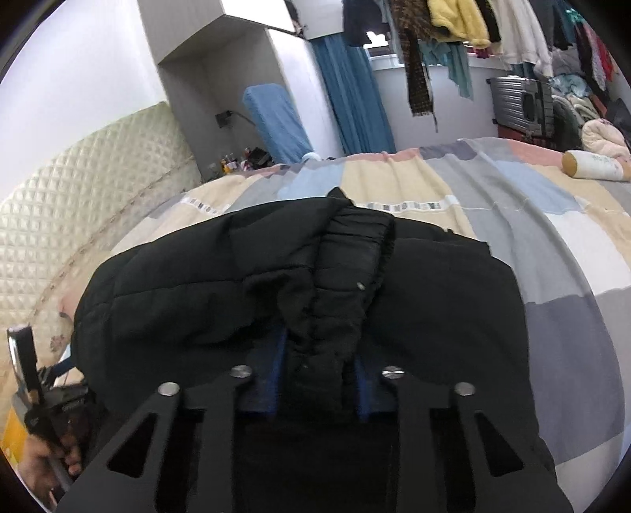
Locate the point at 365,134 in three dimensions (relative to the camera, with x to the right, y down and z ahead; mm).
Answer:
(417, -1017, 1690)

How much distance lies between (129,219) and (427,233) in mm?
920

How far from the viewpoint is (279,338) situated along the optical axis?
0.10 metres

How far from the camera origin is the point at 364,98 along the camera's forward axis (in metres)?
1.50

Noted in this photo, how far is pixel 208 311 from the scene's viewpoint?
117 millimetres

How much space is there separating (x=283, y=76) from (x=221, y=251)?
125.1cm

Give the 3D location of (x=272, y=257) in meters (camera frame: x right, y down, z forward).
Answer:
(-0.020, -0.003, 0.120)

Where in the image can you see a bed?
(572, 316)

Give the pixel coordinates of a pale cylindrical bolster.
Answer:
(592, 166)

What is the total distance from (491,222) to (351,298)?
1.033 ft

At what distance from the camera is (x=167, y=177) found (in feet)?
2.74

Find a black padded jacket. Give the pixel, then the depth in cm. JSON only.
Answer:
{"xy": [245, 284], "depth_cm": 12.1}

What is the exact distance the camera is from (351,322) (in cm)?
10.8

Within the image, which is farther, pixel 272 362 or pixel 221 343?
pixel 221 343

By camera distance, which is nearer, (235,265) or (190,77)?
(235,265)

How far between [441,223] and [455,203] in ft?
0.21

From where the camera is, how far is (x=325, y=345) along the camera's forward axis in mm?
105

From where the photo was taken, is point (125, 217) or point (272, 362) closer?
point (272, 362)

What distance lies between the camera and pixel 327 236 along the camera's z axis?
128 millimetres

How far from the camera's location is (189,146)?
3.055ft
